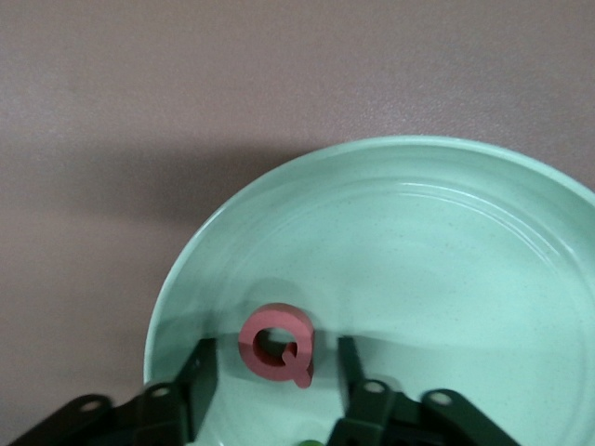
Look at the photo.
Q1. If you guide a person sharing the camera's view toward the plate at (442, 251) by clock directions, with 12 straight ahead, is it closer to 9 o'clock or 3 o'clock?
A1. 3 o'clock

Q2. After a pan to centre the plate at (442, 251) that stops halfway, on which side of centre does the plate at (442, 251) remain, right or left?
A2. Right

